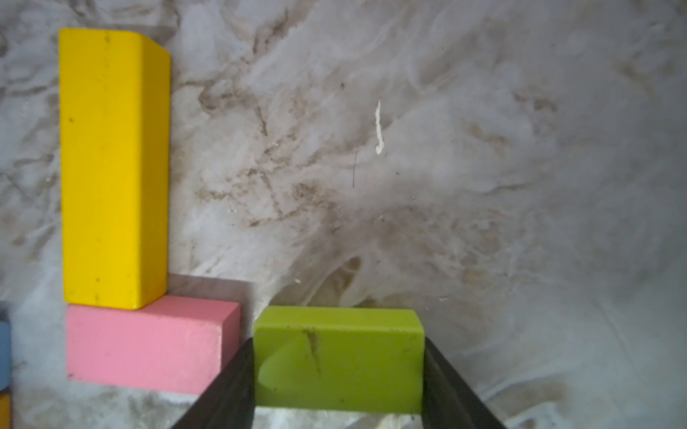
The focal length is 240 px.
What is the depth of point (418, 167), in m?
0.092
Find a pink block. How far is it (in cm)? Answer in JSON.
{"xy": [165, 346], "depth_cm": 8.8}
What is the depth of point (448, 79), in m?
0.089
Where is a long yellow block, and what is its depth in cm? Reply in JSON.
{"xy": [113, 64], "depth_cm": 8.1}
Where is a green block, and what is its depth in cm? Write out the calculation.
Pixel: (335, 358)
Opposite edges: (255, 357), (423, 362)
Apparent size = √((423 - 255)² + (362 - 357)²) = 168 px
Actual size ≈ 5.8 cm
Distance = focal length · actual size / apparent size = 240 · 5.8 / 168 = 8.3 cm
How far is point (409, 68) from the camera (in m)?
0.089
